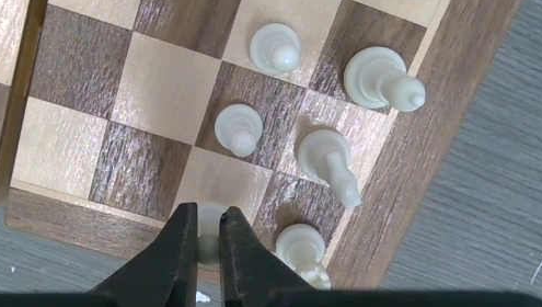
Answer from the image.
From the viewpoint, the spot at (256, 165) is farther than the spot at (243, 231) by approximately 4.9 cm.
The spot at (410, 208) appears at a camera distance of 17.9 cm.
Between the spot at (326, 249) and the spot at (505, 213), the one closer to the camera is the spot at (326, 249).
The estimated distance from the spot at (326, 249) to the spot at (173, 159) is 6.6 cm.
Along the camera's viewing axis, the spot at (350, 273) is 18.4 cm out.
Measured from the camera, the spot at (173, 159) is 16.1 cm away.
